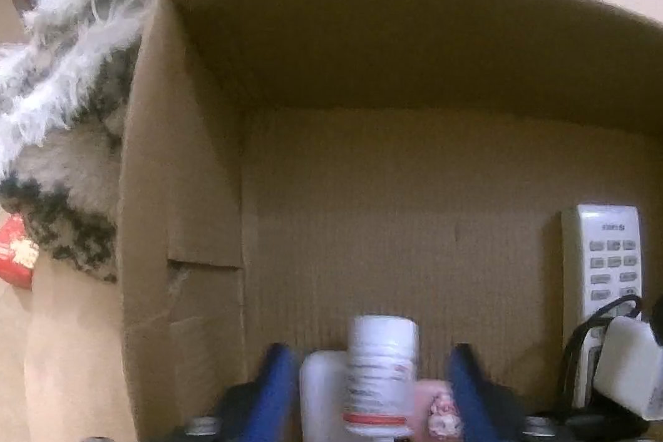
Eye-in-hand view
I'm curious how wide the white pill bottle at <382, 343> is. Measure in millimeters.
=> The white pill bottle at <382, 343>: about 27 mm.
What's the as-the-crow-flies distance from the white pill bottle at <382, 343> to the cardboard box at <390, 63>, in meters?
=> 0.110 m or so.
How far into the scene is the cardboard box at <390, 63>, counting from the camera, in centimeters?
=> 14.1 cm or so.
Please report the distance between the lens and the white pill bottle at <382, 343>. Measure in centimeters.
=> The white pill bottle at <382, 343> sits about 14.3 cm away.
